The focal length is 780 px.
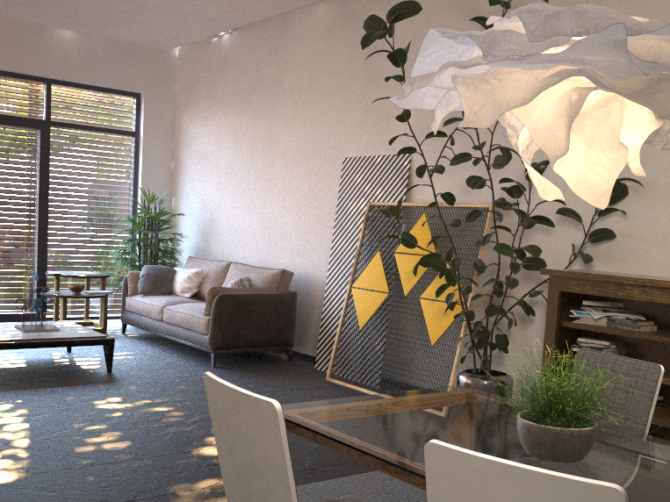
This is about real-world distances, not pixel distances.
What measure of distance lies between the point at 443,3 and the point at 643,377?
14.3 ft

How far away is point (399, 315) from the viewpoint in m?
6.32

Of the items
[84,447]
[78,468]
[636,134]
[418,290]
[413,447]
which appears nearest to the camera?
[636,134]

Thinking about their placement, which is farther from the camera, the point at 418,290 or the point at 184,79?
the point at 184,79

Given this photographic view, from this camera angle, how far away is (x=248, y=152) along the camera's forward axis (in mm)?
8887

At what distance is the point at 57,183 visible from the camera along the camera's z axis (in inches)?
383

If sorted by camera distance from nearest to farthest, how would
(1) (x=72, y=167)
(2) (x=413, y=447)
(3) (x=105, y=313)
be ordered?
1. (2) (x=413, y=447)
2. (3) (x=105, y=313)
3. (1) (x=72, y=167)

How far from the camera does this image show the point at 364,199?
7089 mm

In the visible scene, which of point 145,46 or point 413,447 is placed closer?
point 413,447

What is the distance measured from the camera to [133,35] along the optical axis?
9270mm

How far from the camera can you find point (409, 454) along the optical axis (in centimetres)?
219

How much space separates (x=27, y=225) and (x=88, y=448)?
18.8 ft

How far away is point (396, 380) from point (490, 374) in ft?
2.96

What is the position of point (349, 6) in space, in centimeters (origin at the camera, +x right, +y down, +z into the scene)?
(14, -228, 743)

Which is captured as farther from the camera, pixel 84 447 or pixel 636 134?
pixel 84 447

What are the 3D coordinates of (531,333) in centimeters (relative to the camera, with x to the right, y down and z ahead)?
(143, 60, 556)

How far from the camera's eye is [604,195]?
2092mm

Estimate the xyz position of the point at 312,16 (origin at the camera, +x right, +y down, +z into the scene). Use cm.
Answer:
(-22, -233, 793)

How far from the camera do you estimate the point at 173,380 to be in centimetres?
649

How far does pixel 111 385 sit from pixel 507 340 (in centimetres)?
311

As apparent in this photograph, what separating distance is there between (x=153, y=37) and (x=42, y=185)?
7.26 ft

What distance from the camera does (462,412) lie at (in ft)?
9.06

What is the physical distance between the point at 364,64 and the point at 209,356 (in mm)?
3185
